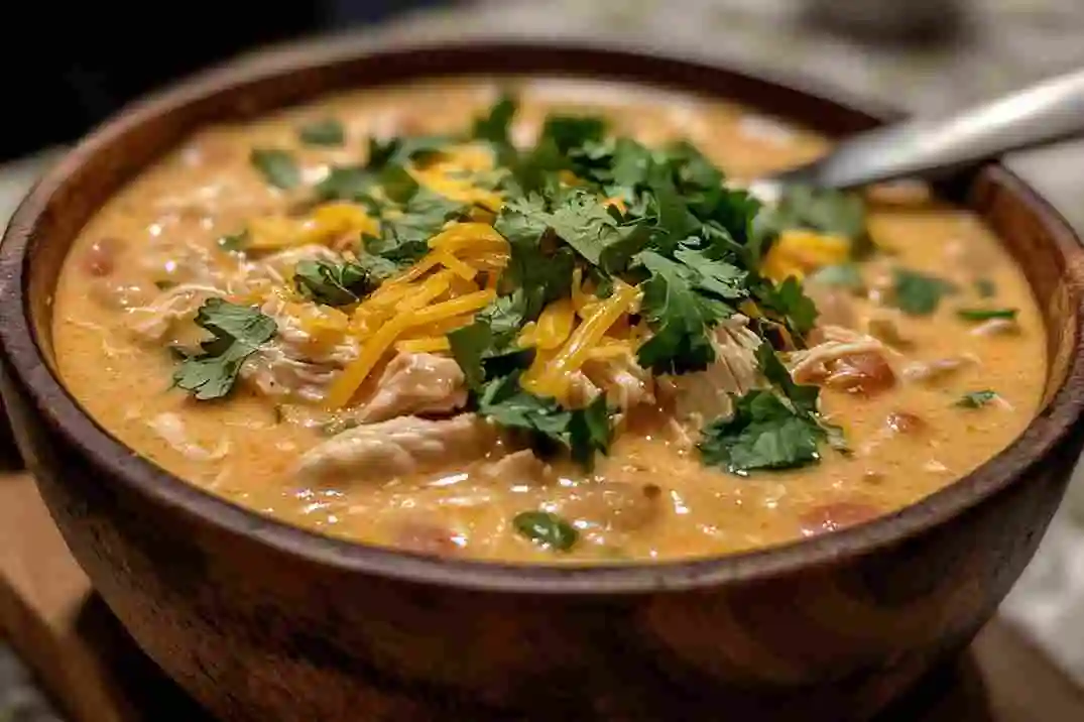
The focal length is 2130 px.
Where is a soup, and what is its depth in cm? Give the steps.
Position in the image: (539, 330)
Endpoints: (62, 299), (1041, 352)
Size in the image = √((1041 − 62)² + (352 − 299)²) = 980 px
Physical size ≈ 16.1 cm
Depth = focal length × physical size / size in the image = 2130 × 16.1 / 980 = 35.0 cm
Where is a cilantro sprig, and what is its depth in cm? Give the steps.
Position in the image: (222, 347)
Endpoints: (192, 393), (251, 307)
Size in the image = √((251 − 192)² + (393 − 307)²) = 104 px
Physical size ≈ 1.7 cm
Depth = focal length × physical size / size in the image = 2130 × 1.7 / 104 = 34.8 cm
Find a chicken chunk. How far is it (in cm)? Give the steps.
Position in the image: (395, 449)
Endpoints: (298, 466), (493, 432)
Size in the image = √((493 − 298)² + (466 − 432)²) = 198 px
Physical size ≈ 3.0 cm
Depth = focal length × physical size / size in the image = 2130 × 3.0 / 198 = 32.3 cm
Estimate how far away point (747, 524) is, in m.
0.321
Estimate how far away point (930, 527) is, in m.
0.297
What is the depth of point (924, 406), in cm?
35.4
